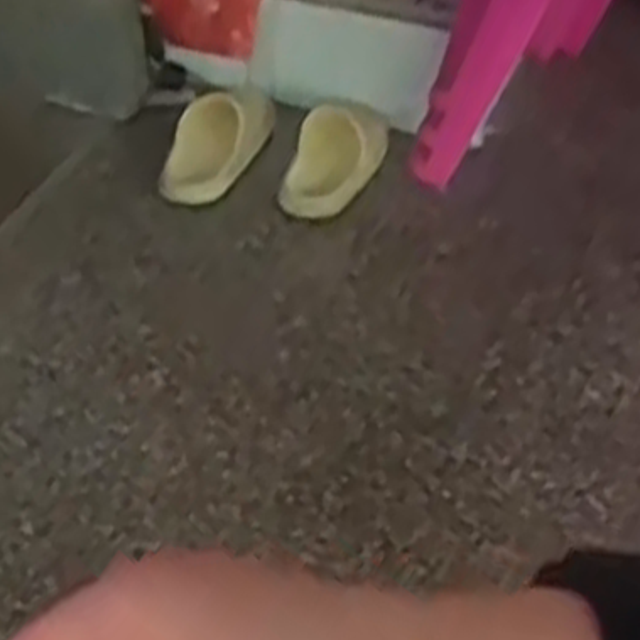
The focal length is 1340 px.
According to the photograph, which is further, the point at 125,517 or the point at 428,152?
the point at 428,152

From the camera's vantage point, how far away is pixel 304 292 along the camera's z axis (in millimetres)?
1566

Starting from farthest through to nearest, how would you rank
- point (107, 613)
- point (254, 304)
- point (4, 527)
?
point (254, 304) > point (4, 527) > point (107, 613)

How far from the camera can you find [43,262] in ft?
5.182

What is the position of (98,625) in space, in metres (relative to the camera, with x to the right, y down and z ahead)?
(-0.052, 0.072, 0.308)

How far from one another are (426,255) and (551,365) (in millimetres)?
207

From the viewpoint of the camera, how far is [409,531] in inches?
52.42

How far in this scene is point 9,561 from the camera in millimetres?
1251

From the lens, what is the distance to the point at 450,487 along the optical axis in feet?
4.447

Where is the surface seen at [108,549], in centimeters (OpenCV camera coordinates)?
(-20.1, 21.9, 125.7)

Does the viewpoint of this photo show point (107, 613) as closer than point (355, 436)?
Yes

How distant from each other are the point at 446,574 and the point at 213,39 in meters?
0.804

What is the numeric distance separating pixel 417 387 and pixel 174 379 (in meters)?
0.266

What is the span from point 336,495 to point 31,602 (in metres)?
0.318

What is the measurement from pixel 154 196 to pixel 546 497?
63.0 centimetres

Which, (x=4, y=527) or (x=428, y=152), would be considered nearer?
(x=4, y=527)

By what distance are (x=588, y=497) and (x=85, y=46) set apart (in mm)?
837

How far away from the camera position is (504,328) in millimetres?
1565

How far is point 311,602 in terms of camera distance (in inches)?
12.44

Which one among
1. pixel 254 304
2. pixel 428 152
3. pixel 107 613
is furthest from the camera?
pixel 428 152

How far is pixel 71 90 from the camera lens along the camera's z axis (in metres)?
1.728

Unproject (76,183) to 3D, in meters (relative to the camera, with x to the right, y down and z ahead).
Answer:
(-0.308, -0.173, 1.698)

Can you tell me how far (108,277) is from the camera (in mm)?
1569
